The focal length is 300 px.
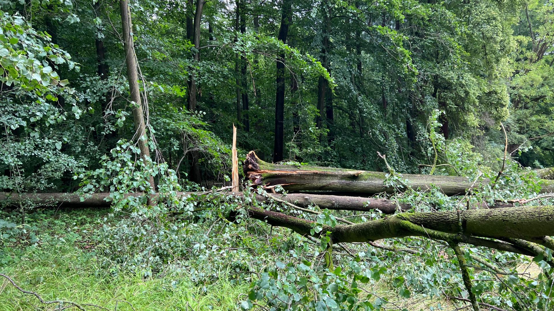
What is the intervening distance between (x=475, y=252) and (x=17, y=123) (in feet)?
17.1

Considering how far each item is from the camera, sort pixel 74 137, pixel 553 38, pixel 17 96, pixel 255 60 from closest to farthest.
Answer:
pixel 17 96, pixel 74 137, pixel 255 60, pixel 553 38

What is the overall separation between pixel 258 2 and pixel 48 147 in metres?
8.03

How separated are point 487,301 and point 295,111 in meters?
7.75

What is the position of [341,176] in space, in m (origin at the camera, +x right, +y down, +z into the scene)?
(0.90, 0.30, 4.20)

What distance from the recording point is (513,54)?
12203 mm

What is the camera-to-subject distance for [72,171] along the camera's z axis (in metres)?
5.50

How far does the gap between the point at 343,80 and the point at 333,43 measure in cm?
135

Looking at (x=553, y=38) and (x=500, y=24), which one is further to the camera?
(x=553, y=38)

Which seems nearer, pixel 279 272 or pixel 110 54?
pixel 279 272

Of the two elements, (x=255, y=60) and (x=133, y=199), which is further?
(x=255, y=60)

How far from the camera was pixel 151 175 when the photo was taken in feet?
10.5

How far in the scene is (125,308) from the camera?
2.47 m

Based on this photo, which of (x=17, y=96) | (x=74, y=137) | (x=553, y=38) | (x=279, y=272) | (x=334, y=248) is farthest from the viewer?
(x=553, y=38)

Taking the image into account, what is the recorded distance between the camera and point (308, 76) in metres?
8.98

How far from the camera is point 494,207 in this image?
3.61 meters

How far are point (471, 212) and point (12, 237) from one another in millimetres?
5829

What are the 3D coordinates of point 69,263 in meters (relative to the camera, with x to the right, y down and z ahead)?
(-2.44, 1.28, 3.54)

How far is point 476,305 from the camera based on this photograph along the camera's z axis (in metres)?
1.34

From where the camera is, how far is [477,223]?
4.03 feet

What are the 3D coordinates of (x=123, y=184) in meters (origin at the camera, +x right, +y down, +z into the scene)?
(-1.39, 0.26, 2.72)

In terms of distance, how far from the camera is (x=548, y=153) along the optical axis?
1569 centimetres

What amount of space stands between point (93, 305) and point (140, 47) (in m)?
4.40
